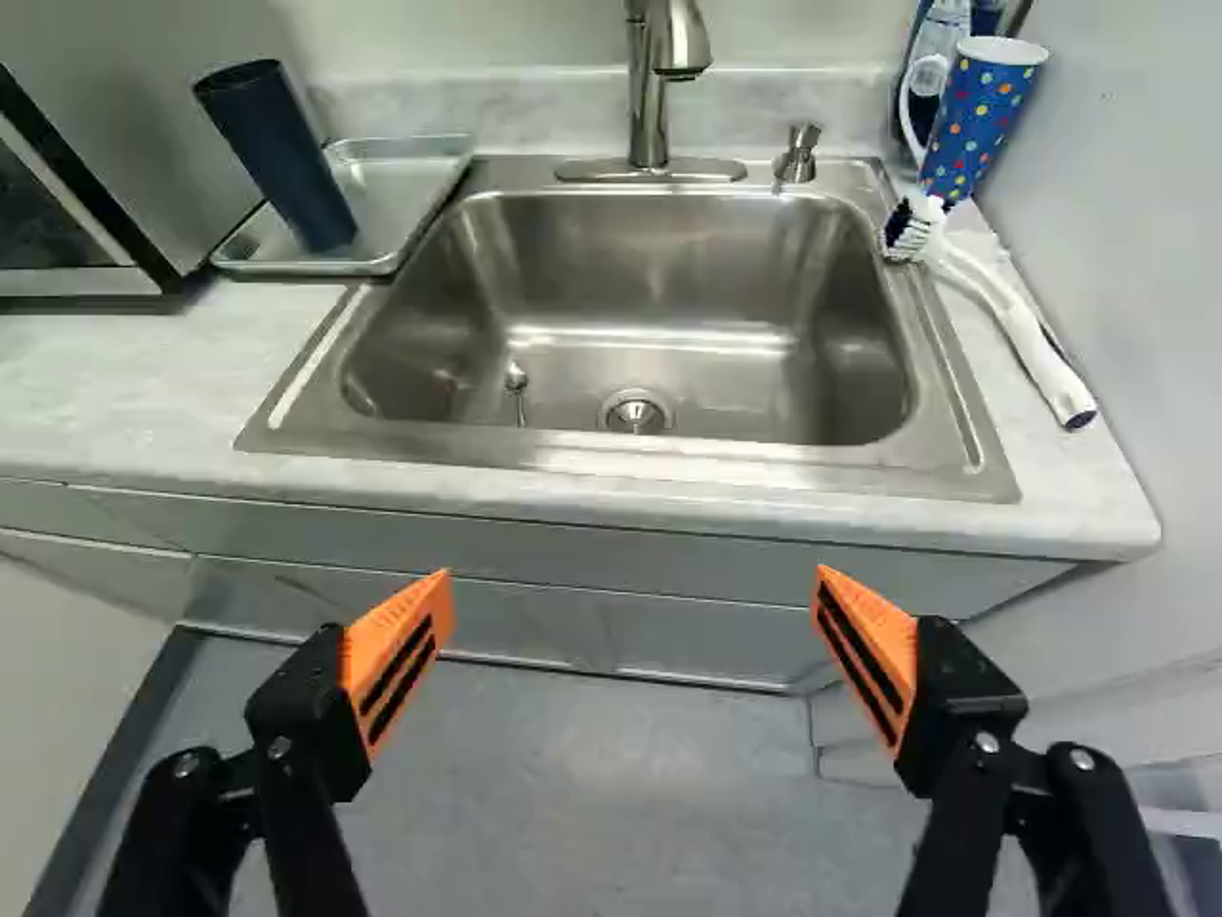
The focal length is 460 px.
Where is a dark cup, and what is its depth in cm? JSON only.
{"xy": [249, 100], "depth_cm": 41.8}
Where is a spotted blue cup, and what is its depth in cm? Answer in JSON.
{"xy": [995, 71], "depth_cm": 43.5}
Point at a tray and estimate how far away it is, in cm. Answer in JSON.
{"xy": [396, 182], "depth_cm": 65.1}
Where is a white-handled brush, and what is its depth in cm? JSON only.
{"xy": [913, 234], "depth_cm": 45.1}
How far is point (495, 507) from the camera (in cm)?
36.2
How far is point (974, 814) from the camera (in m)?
0.090
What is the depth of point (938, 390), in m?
0.386
